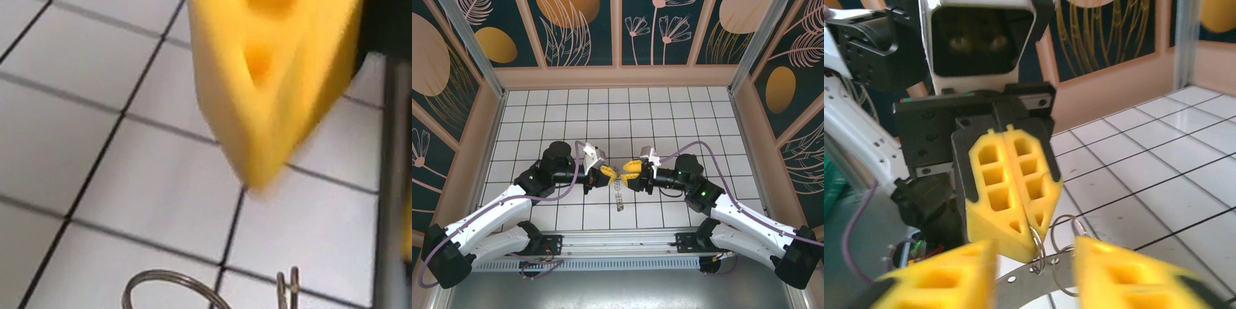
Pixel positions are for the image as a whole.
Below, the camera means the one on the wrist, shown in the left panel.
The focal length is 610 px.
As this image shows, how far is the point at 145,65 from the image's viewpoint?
49.7 centimetres

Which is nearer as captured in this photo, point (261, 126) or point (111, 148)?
point (261, 126)

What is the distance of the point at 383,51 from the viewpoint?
158mm

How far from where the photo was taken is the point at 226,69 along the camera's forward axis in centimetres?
9.2

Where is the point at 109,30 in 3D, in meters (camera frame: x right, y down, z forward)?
(-0.080, -0.105, 0.518)

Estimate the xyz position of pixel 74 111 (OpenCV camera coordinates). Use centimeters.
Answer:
(-9.3, -3.1, 44.9)

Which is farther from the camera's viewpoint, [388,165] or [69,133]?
[388,165]

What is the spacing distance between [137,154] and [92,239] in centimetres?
7.5

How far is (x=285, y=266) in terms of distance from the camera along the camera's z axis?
0.393 m

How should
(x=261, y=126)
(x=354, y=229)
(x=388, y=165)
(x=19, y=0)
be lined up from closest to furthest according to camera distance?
(x=261, y=126), (x=354, y=229), (x=388, y=165), (x=19, y=0)

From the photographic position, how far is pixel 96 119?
0.448 m

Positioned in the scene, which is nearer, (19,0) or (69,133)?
(69,133)

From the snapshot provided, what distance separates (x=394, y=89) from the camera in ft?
1.747

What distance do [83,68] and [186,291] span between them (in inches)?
7.96

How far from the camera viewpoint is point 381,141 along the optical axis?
489mm

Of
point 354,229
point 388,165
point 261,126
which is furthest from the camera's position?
point 388,165

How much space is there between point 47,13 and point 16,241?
0.222 m

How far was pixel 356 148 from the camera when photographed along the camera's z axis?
0.477 metres

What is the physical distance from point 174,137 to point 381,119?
0.602 ft

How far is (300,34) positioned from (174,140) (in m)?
0.359

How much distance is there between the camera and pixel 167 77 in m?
0.492

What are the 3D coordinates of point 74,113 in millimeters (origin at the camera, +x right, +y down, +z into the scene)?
(-93, -30, 448)

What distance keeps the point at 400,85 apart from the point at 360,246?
0.191 metres
